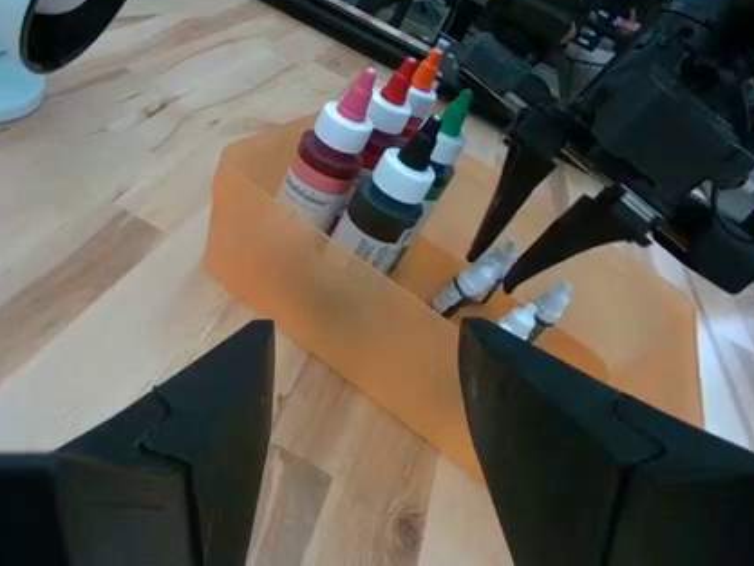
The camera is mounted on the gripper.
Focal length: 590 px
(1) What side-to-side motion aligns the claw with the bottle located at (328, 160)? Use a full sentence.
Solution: The lateral offset of the bottle located at (328, 160) from the gripper fingertips is 6 mm left.
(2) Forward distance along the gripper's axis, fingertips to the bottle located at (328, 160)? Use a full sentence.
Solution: In the gripper's forward direction, the gap from the tips to the bottle located at (328, 160) measures 208 mm.
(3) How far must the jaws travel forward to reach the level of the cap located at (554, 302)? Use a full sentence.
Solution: The forward offset of the cap located at (554, 302) from the gripper's fingertips along the tool axis is 233 mm.
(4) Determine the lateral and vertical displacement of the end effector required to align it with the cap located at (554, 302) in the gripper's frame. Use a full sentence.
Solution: To center the cap located at (554, 302) on the tool axis, the gripper moves 135 mm right and 101 mm down.
